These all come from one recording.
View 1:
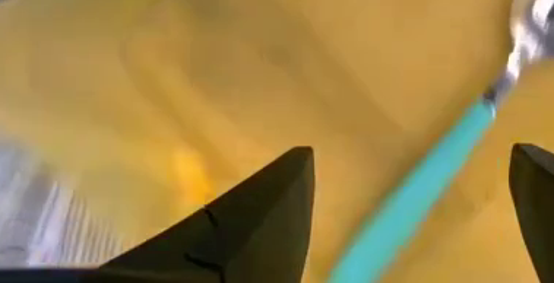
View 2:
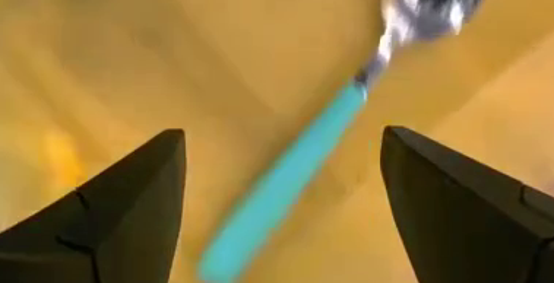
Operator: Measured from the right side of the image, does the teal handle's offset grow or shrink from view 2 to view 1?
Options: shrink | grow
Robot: shrink
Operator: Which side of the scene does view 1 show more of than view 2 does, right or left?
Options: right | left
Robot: left
